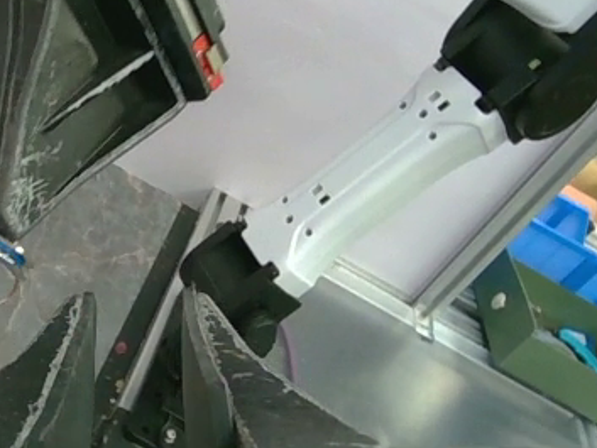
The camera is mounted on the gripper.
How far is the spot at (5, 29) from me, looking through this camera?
230 mm
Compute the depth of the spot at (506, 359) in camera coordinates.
927 mm
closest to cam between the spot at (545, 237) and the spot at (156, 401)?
the spot at (156, 401)
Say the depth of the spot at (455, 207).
879 mm
